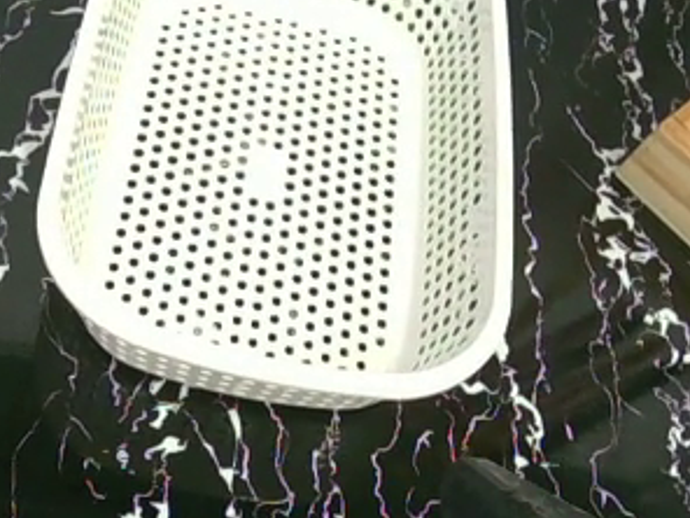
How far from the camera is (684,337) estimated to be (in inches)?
24.23

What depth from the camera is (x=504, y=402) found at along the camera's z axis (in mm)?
549

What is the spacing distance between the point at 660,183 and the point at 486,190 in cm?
18.2

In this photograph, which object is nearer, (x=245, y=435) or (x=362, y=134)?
(x=245, y=435)

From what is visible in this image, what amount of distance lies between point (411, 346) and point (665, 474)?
0.556 ft

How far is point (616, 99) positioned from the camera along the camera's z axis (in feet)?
2.347

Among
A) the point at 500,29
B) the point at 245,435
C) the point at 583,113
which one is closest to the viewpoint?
the point at 245,435

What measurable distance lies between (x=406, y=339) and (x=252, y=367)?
0.487 feet

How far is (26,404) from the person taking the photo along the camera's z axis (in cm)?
45.8

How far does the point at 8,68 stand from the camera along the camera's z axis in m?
0.569

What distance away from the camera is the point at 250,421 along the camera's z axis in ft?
1.615

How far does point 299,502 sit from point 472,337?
0.125 metres

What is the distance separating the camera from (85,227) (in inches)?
19.76

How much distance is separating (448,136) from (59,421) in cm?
29.6

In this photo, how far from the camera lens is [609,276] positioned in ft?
2.048

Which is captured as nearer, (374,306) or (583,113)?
(374,306)

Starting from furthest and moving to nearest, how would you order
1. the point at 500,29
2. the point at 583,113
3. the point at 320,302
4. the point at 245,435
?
the point at 583,113 → the point at 500,29 → the point at 320,302 → the point at 245,435

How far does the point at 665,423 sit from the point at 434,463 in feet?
0.509

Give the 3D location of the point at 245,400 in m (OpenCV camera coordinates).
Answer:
(-0.055, 0.078, 0.498)

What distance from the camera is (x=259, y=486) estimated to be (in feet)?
1.557

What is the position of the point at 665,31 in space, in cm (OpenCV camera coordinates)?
(24.3, -17.3, 77.2)

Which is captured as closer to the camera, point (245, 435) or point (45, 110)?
point (245, 435)

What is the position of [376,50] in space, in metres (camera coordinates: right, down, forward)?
(0.019, -0.143, 0.661)
